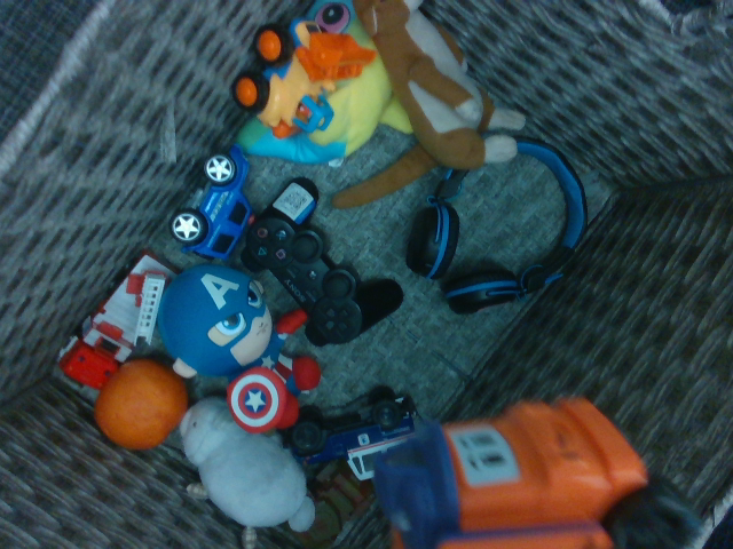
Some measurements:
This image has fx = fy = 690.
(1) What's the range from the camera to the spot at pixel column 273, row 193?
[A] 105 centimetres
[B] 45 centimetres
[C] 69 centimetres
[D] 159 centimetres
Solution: [B] 45 centimetres
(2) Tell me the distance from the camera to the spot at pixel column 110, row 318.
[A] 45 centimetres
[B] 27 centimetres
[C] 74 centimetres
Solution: [A] 45 centimetres
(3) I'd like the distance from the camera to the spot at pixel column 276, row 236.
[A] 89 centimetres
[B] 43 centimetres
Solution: [B] 43 centimetres
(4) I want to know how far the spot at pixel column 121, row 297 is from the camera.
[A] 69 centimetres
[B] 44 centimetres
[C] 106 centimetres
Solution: [B] 44 centimetres
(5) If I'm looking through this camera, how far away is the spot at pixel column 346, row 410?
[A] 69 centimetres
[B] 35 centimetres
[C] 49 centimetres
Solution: [C] 49 centimetres
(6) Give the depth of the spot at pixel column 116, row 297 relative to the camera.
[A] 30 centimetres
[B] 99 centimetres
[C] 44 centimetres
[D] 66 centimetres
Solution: [C] 44 centimetres
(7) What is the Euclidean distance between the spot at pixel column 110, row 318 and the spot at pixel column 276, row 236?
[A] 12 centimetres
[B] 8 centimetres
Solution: [A] 12 centimetres
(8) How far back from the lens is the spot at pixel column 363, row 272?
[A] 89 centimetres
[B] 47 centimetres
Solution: [B] 47 centimetres
